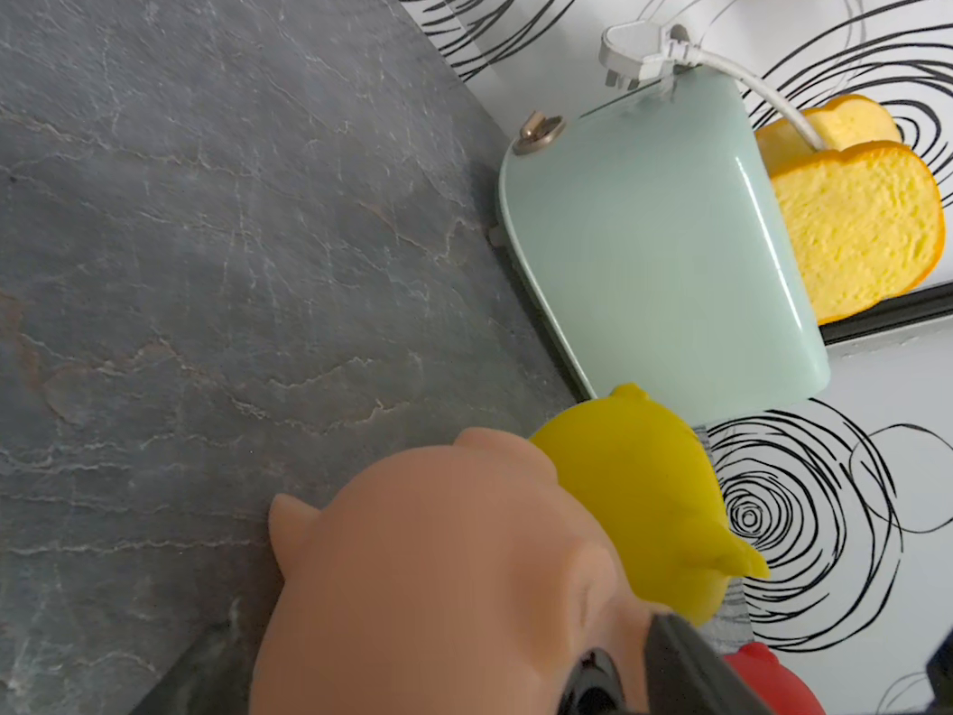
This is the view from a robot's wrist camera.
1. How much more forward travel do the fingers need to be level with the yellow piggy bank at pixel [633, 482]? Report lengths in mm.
Roughly 151 millimeters ahead of the tips.
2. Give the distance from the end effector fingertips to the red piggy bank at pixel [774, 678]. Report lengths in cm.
40.0 centimeters away.
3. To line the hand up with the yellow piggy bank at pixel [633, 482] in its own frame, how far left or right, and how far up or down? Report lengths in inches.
Go 3.5 inches to the right and 4.5 inches down.
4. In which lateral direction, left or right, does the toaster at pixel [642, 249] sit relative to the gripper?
Confirmed: right.
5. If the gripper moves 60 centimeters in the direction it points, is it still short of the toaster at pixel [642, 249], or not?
Nope.
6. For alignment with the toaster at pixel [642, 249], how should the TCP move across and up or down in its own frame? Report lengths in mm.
The alignment correction needed for the toaster at pixel [642, 249] in gripper coordinates is 120 millimeters to the right and 58 millimeters down.
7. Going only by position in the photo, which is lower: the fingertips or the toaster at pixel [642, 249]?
The fingertips are lower in the photo.
